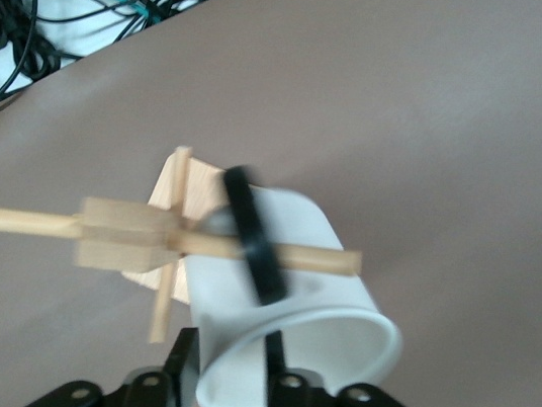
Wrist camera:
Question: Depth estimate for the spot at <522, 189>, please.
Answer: Roughly 506 mm

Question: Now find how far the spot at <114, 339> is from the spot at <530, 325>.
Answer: Roughly 515 mm

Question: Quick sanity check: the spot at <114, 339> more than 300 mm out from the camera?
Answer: Yes

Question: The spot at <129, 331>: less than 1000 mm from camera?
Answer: Yes

